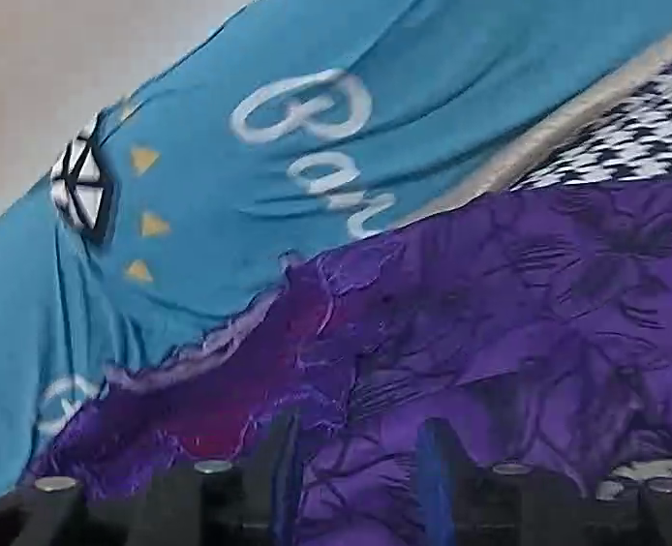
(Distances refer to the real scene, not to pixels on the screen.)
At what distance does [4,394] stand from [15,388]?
15 mm

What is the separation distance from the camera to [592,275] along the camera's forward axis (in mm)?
313

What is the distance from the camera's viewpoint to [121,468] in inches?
17.36

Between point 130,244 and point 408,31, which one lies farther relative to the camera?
point 130,244

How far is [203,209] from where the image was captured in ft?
1.559

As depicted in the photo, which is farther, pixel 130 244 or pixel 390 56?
pixel 130 244

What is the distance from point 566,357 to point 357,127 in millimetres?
226

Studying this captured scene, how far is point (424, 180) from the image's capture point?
456mm

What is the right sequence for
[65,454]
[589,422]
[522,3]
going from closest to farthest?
[589,422]
[522,3]
[65,454]

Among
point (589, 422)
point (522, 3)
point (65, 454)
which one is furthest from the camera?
point (65, 454)

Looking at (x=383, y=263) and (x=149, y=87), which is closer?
(x=383, y=263)

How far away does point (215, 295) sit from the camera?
1.606 feet

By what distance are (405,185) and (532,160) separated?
8.3 centimetres

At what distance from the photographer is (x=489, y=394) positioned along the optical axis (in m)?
0.296

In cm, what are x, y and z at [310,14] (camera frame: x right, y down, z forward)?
(-1.7, -16.4, 43.8)

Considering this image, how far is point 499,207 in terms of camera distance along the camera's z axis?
0.383 m

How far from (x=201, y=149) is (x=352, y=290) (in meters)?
0.140

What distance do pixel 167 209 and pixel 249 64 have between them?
0.367ft

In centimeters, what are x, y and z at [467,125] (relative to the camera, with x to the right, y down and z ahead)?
(8.2, -9.3, 44.3)

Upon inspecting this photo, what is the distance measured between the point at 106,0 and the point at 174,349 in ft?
0.873

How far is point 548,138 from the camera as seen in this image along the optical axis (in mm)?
422

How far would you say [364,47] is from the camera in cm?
43.0

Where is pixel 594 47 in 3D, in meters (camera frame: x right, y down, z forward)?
(0.162, -0.142, 0.419)
